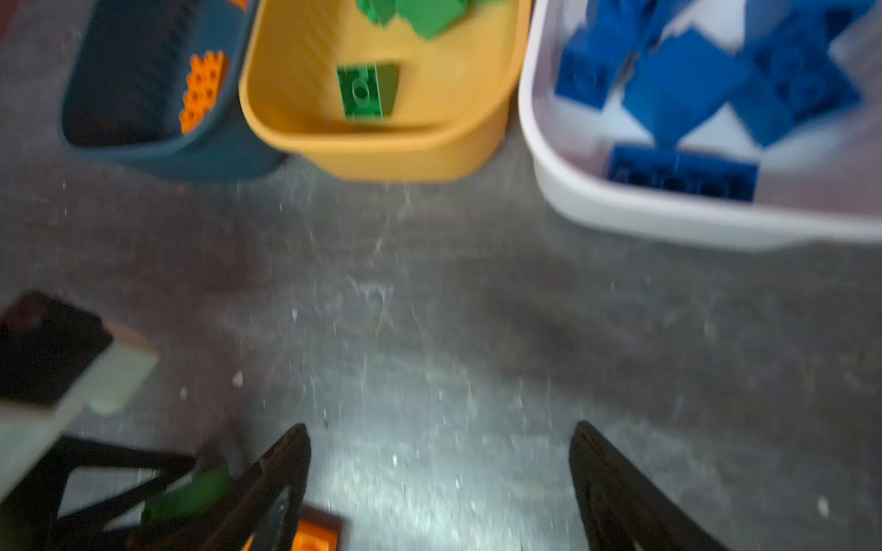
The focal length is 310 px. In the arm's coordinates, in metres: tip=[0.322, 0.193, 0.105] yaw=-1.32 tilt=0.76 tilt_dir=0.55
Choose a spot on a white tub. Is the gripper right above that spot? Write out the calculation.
White tub: pixel (562, 125)
Where the gripper would land: (474, 400)
Gap right in the picture ≈ 0.063 m
Gap up in the picture ≈ 0.155 m
Picture right, in the arm's axes = (cos(yaw), sin(yaw)) = (cos(-1.32), sin(-1.32)) = (0.248, -0.969)
Picture up, in the arm's axes = (-sin(yaw), cos(yaw)) = (0.969, 0.248)
Move = gap right · picture right + gap up · picture up = 0.063 · (0.248, -0.969) + 0.155 · (0.969, 0.248) = (0.166, -0.023) m
New position = tip + move = (0.322, 0.193) + (0.166, -0.023) = (0.488, 0.170) m
Distance to move = √(0.166² + (-0.023)²) = 0.168 m
Lined up (within 0.02 m)? 0.168 ≥ 0.02, so no
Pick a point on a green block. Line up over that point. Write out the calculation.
Green block: pixel (369, 81)
Where the gripper would land: (474, 400)
Gap right in the picture ≈ -0.060 m
Gap up in the picture ≈ 0.193 m
Picture right, in the arm's axes = (cos(yaw), sin(yaw)) = (cos(-1.32), sin(-1.32)) = (0.248, -0.969)
Picture up, in the arm's axes = (-sin(yaw), cos(yaw)) = (0.969, 0.248)
Move = gap right · picture right + gap up · picture up = -0.060 · (0.248, -0.969) + 0.193 · (0.969, 0.248) = (0.172, 0.106) m
New position = tip + move = (0.322, 0.193) + (0.172, 0.106) = (0.494, 0.299) m
Distance to move = √(0.172² + 0.106²) = 0.202 m
Already lined up (within 0.02 m)? 0.202 ≥ 0.02, so no
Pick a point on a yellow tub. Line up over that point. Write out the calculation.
Yellow tub: pixel (442, 132)
Where the gripper would land: (474, 400)
Gap right in the picture ≈ -0.001 m
Gap up in the picture ≈ 0.118 m
Picture right, in the arm's axes = (cos(yaw), sin(yaw)) = (cos(-1.32), sin(-1.32)) = (0.248, -0.969)
Picture up, in the arm's axes = (-sin(yaw), cos(yaw)) = (0.969, 0.248)
Move = gap right · picture right + gap up · picture up = -0.001 · (0.248, -0.969) + 0.118 · (0.969, 0.248) = (0.114, 0.030) m
New position = tip + move = (0.322, 0.193) + (0.114, 0.030) = (0.436, 0.223) m
Distance to move = √(0.114² + 0.030²) = 0.118 m
Already lined up (within 0.02 m)? 0.118 ≥ 0.02, so no
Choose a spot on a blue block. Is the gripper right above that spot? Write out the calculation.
Blue block: pixel (687, 79)
Where the gripper would land: (474, 400)
Gap right in the picture ≈ 0.116 m
Gap up in the picture ≈ 0.148 m
Picture right, in the arm's axes = (cos(yaw), sin(yaw)) = (cos(-1.32), sin(-1.32)) = (0.248, -0.969)
Picture up, in the arm's axes = (-sin(yaw), cos(yaw)) = (0.969, 0.248)
Move = gap right · picture right + gap up · picture up = 0.116 · (0.248, -0.969) + 0.148 · (0.969, 0.248) = (0.172, -0.076) m
New position = tip + move = (0.322, 0.193) + (0.172, -0.076) = (0.494, 0.117) m
Distance to move = √(0.172² + (-0.076)²) = 0.188 m
Lined up (within 0.02 m)? 0.188 ≥ 0.02, so no
